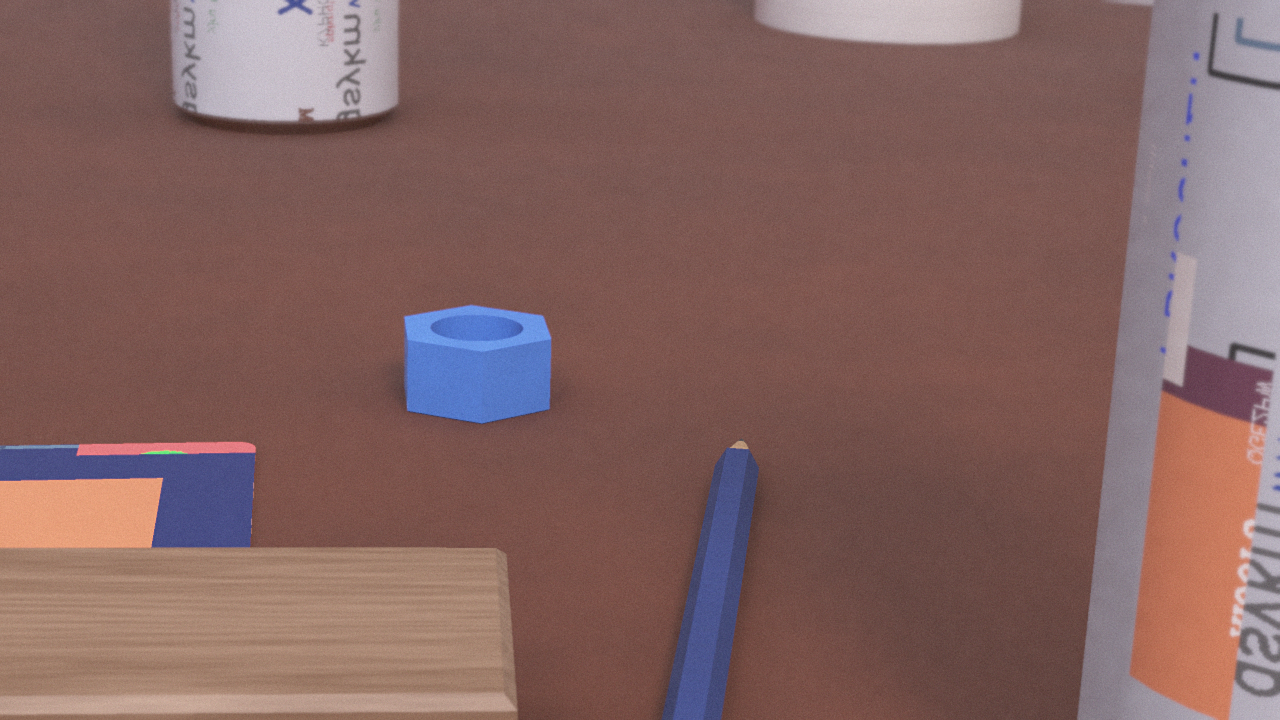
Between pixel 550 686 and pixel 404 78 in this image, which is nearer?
pixel 550 686

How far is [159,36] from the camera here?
0.778 m

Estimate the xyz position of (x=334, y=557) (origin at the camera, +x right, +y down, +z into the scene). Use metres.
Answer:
(-0.038, 0.024, 0.266)

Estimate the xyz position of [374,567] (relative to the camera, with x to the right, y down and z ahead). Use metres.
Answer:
(-0.032, 0.025, 0.264)

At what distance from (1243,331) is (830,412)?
192 mm

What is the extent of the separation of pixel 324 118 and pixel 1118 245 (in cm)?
22.9

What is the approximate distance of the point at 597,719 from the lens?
0.904 ft

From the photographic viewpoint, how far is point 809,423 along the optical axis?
391mm

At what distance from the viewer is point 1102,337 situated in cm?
45.1

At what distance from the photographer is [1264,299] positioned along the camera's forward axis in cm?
20.5

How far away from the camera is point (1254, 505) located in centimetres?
20.9

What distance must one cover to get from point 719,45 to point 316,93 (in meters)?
0.230

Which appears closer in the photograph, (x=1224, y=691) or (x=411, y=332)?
(x=1224, y=691)

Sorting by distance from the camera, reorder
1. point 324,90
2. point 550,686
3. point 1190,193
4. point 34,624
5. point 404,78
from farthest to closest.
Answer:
point 404,78 → point 324,90 → point 550,686 → point 34,624 → point 1190,193

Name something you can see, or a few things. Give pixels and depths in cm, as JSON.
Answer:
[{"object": "nut", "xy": [476, 364], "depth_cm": 38.0}]

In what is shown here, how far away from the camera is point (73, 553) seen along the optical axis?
264mm

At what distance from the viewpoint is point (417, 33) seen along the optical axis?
2.646 feet

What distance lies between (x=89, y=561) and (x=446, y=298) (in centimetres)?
20.4
